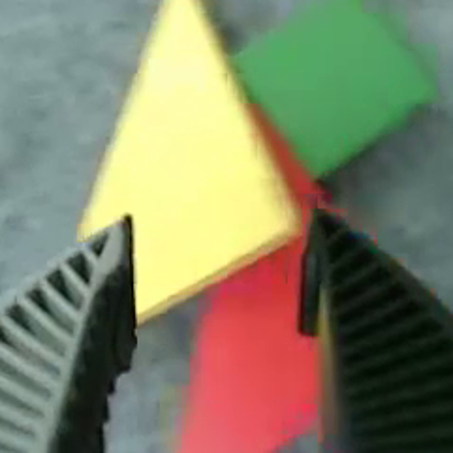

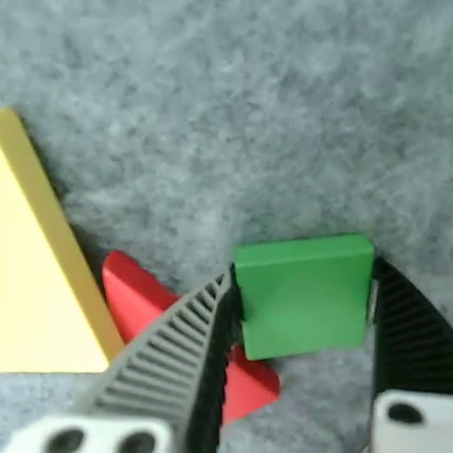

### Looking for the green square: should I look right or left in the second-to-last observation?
right

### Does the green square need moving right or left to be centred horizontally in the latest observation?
left

